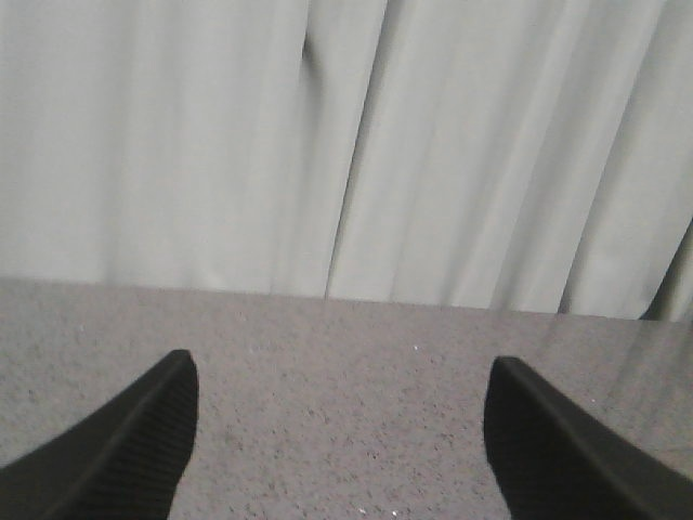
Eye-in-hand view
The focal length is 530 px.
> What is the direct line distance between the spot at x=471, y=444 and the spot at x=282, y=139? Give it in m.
0.361 metres.
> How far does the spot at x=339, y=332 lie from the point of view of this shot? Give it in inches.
23.8 inches.
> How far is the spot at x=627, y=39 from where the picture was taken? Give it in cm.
67.5 centimetres.
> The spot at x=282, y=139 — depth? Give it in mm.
586 millimetres.
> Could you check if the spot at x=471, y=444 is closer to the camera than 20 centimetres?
No.
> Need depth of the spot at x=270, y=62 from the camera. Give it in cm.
54.6 centimetres.
